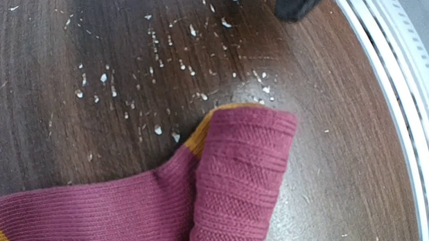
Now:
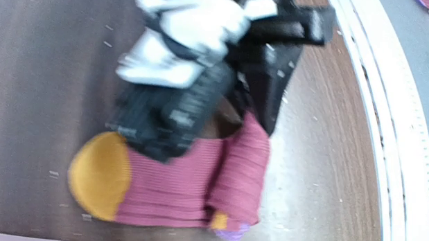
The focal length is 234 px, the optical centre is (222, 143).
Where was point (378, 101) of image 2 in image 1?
[394, 76]
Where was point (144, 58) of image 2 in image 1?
moved
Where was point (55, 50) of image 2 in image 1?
out of view
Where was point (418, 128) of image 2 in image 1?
out of view
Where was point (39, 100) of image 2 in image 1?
out of view
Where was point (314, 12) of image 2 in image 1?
moved
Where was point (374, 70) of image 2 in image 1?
[378, 32]
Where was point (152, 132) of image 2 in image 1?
moved
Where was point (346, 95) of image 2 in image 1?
[358, 80]
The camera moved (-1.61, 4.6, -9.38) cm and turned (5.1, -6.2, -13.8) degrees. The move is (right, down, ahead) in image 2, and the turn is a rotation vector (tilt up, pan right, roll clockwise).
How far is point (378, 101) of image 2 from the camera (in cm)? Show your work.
Same point in image 1: (394, 76)
Lens distortion: too large to triangulate
Estimated depth ~ 24.0 cm
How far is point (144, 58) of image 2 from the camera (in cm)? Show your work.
Same point in image 1: it moved, so can't triangulate
Estimated depth ~ 8.8 cm
